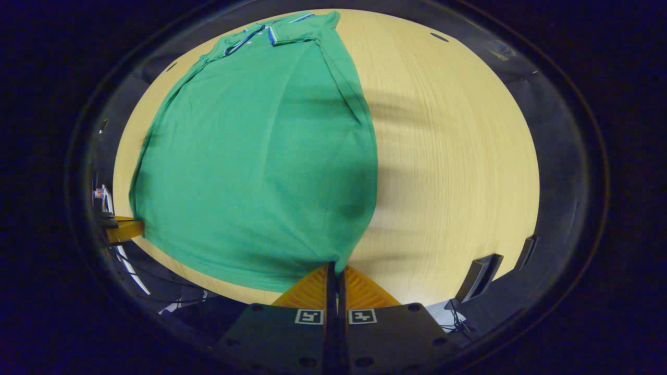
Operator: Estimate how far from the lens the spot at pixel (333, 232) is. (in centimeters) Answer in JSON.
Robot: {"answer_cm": 13.4}
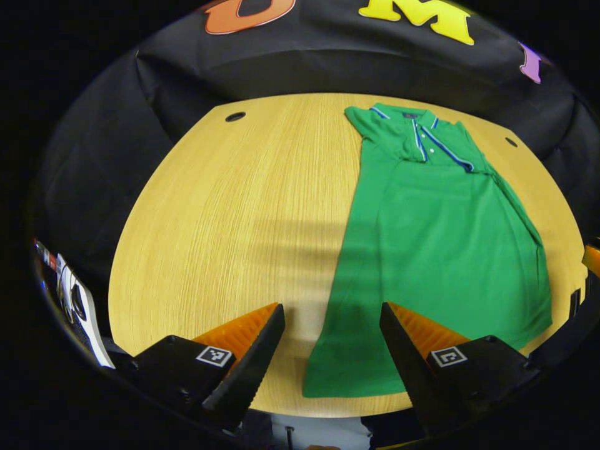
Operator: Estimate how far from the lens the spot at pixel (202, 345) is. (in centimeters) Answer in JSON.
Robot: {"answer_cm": 7.4}
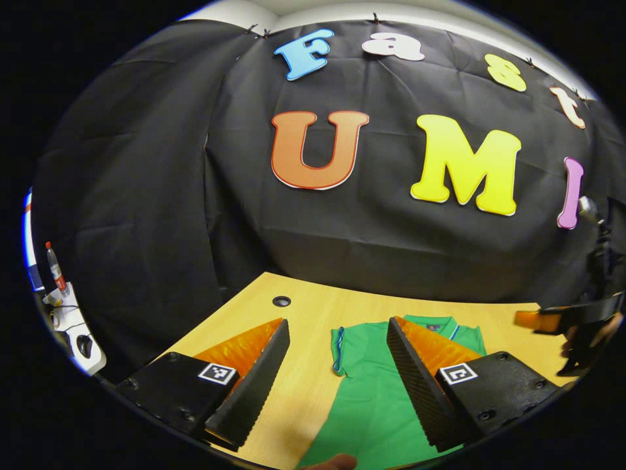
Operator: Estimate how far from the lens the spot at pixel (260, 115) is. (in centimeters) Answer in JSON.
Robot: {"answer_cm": 60.5}
